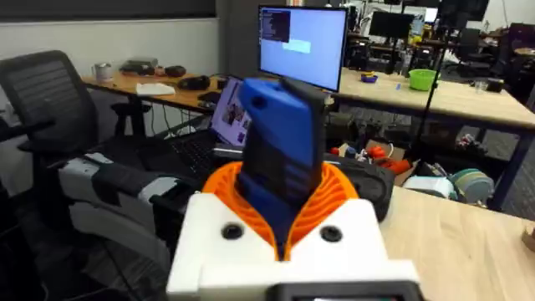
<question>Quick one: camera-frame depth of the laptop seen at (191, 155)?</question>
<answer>Roughly 89.1 centimetres.</answer>
